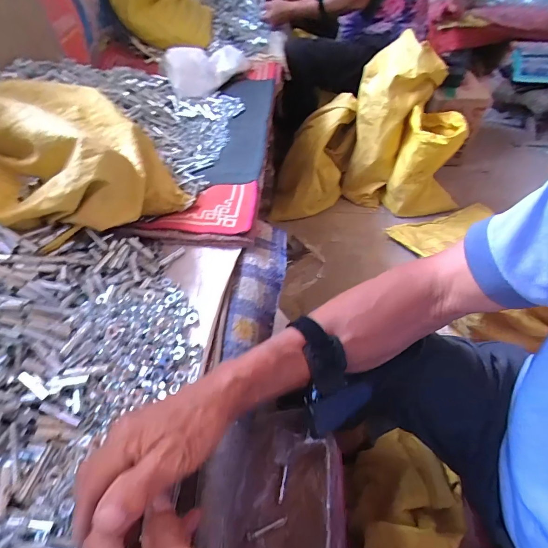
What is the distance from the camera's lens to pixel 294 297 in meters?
1.074

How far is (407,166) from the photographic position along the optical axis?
110.9cm

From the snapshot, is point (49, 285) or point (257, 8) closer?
point (49, 285)

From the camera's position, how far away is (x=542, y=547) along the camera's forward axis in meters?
0.340

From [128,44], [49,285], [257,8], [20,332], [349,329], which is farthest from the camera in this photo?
[257,8]

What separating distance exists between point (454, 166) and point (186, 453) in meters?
1.692

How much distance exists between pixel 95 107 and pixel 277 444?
0.564 meters

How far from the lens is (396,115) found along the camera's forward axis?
1.081 m

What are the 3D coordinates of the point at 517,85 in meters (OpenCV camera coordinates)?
(1.060, -0.818, 1.501)

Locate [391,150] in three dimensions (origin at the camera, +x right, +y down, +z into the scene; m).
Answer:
(0.397, -0.416, 1.169)

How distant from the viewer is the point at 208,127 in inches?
30.67

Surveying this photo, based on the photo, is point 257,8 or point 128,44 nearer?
point 128,44

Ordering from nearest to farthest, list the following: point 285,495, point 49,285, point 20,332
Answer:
point 20,332 → point 49,285 → point 285,495

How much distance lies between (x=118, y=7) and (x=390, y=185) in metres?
1.065

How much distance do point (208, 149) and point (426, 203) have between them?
89.6 cm

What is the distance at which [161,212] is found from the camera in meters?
0.560

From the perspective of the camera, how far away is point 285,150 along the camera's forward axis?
1.247m

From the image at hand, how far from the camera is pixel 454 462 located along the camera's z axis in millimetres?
437

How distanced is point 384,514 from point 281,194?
41.19 inches

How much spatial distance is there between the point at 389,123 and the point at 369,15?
401 mm

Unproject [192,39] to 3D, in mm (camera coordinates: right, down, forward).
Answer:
(-279, -805, 1187)

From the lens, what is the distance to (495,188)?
1.581 metres

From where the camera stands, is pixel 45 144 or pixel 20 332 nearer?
pixel 20 332
